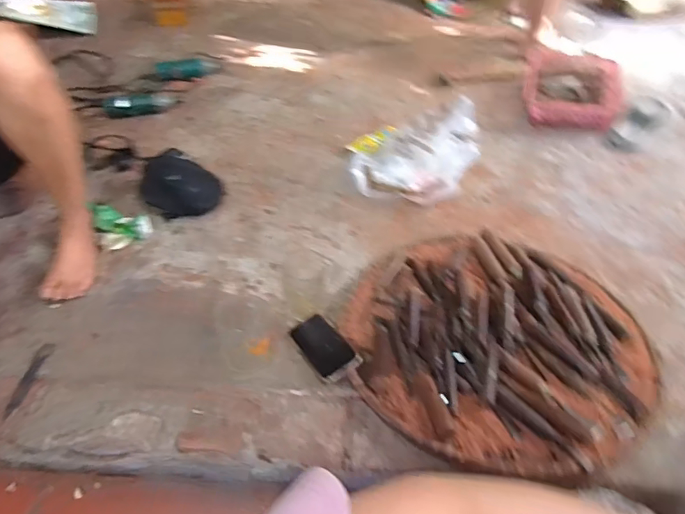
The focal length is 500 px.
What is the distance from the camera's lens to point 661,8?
69.25 inches

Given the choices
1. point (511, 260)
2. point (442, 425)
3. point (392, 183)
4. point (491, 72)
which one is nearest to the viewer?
point (442, 425)

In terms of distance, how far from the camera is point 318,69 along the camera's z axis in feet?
5.130

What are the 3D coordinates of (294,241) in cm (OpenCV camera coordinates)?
(-10.2, -3.3, 105.6)

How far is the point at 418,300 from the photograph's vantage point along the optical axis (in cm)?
89.9

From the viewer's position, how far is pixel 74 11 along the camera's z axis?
70.75 inches

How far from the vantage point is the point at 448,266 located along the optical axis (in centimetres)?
97.8

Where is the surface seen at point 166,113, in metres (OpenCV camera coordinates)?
(-0.503, -0.411, 1.402)

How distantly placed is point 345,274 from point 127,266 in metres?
0.440

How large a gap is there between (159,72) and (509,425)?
1341mm

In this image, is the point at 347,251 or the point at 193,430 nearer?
the point at 193,430

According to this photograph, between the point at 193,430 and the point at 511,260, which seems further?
the point at 511,260

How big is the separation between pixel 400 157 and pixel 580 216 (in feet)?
1.383

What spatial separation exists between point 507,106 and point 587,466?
3.380 ft

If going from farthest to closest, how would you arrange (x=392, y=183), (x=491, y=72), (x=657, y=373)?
(x=491, y=72), (x=392, y=183), (x=657, y=373)

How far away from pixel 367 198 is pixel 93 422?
2.333 feet

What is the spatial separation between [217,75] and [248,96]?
0.141 meters

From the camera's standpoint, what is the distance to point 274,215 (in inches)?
44.05

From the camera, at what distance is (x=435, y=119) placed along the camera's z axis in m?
1.205

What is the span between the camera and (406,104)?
1.454m

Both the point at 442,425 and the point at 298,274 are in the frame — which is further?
the point at 298,274

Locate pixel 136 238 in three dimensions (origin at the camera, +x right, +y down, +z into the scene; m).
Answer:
(-0.436, -0.039, 1.034)

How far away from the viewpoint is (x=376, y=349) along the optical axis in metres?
0.852
